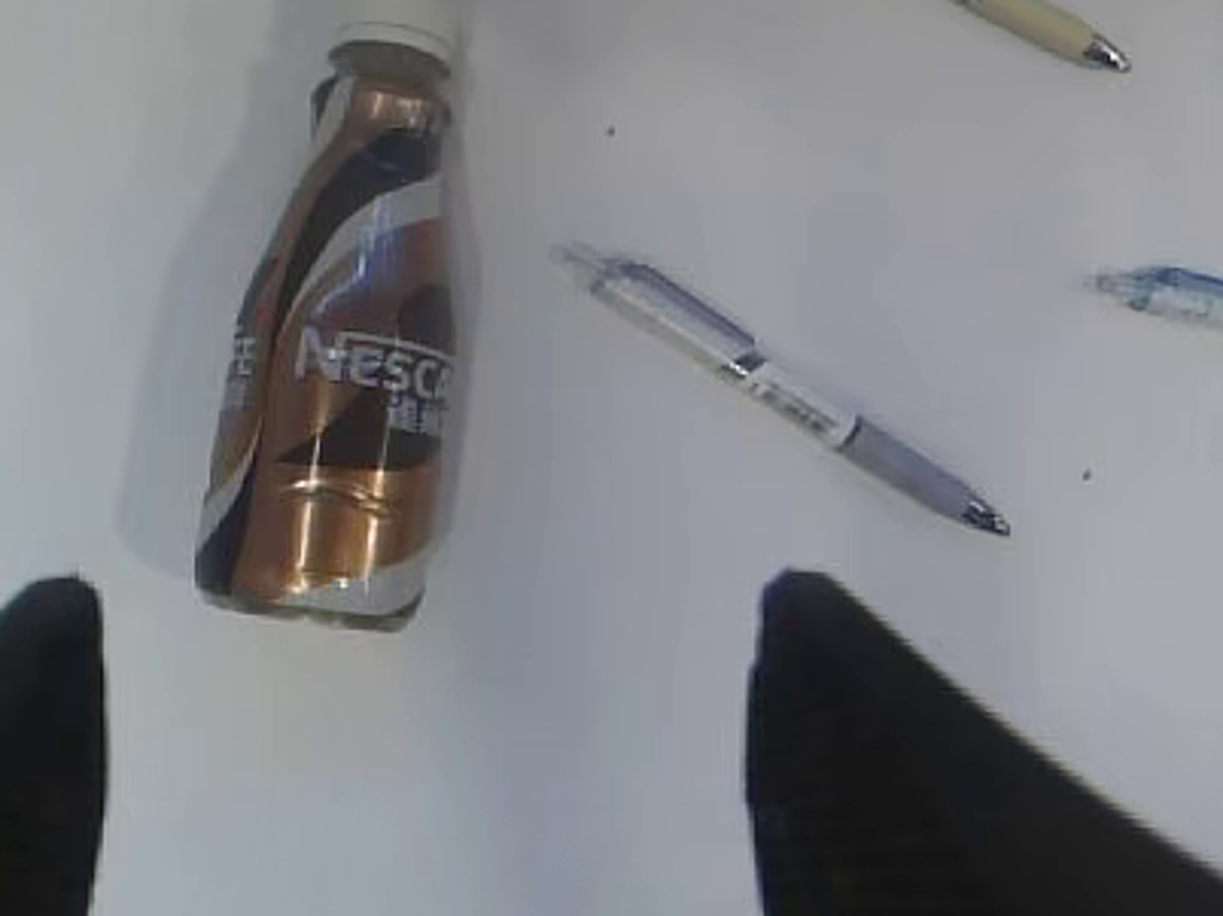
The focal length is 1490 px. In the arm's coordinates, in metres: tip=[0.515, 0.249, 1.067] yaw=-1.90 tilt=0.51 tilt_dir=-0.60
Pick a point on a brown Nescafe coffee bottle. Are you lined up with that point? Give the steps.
Brown Nescafe coffee bottle: at (317, 521)
Going straight down, the gripper lands at: (272, 537)
Gap right in the image ≈ 0.010 m
Gap up in the image ≈ 0.004 m
Image right, in the arm's axes = (cos(yaw), sin(yaw)) = (cos(-1.90), sin(-1.90)) = (-0.323, -0.946)
Image up, in the arm's axes = (-sin(yaw), cos(yaw)) = (0.946, -0.323)
Move = gap right × image right + gap up × image up = 0.010 × (-0.323, -0.946) + 0.004 × (0.946, -0.323) = (0.001, -0.011) m
New position = tip + move = (0.515, 0.249) + (0.001, -0.011) = (0.516, 0.238) m
Distance to move = √(0.001² + (-0.011)²) = 0.011 m
Lined up (within 0.02 m)? 0.011 < 0.02, so yes
